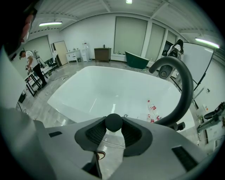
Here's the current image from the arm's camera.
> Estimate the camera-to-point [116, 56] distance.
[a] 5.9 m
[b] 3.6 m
[b] 3.6 m
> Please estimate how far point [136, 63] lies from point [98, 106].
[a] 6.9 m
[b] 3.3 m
[b] 3.3 m
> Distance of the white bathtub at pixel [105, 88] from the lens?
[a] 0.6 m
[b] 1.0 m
[b] 1.0 m
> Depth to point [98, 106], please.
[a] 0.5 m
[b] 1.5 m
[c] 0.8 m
[c] 0.8 m
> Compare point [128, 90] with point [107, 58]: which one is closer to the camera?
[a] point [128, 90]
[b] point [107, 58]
[a] point [128, 90]
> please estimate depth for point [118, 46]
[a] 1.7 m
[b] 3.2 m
[b] 3.2 m
